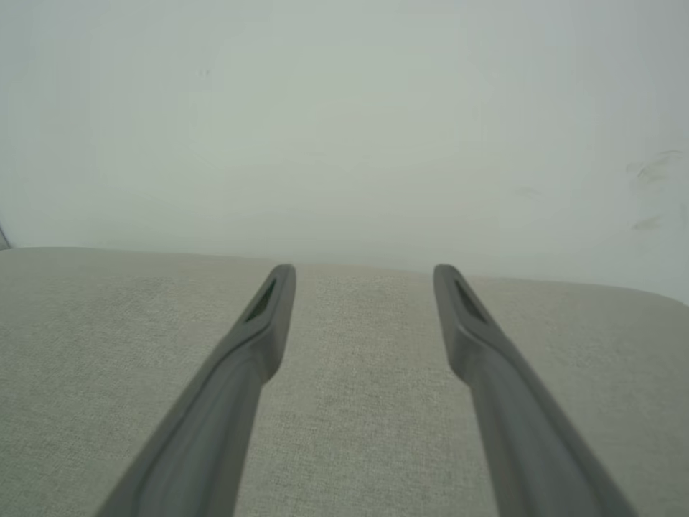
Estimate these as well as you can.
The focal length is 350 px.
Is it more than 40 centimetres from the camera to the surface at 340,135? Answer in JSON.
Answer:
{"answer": true}
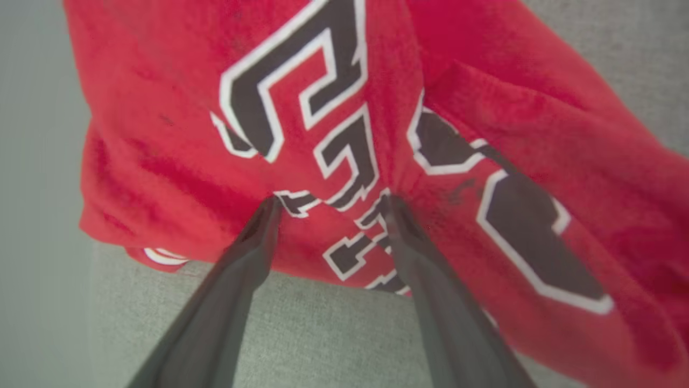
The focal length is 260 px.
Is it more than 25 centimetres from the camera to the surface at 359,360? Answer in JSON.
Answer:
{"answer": false}
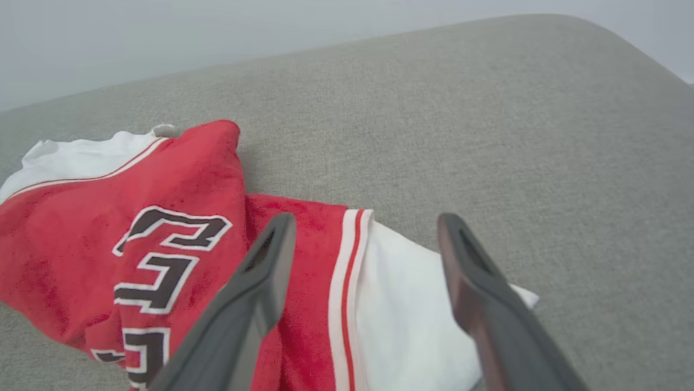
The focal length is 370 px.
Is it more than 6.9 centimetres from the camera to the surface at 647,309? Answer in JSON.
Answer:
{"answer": true}
